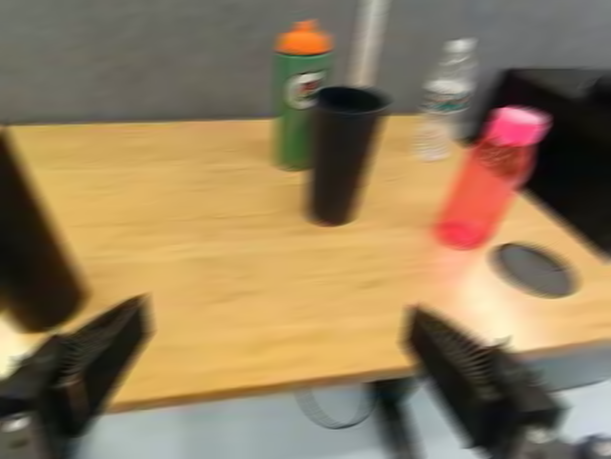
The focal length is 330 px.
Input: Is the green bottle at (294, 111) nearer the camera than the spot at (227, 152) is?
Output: yes
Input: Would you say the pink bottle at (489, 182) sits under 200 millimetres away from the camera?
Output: no
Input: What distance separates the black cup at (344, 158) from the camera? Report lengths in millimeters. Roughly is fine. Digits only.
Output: 406
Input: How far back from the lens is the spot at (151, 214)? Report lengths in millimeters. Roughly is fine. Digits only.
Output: 467
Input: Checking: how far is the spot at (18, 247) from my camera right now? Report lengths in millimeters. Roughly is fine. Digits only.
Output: 246
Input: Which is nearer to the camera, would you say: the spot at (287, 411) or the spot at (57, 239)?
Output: spot at (57, 239)
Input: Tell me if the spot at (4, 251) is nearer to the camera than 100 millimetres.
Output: no
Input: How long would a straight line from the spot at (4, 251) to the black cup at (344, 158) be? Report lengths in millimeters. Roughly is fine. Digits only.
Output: 344
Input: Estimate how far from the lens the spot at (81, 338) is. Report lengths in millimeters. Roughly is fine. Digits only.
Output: 131
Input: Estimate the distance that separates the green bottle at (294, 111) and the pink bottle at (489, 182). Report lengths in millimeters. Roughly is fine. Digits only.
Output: 290
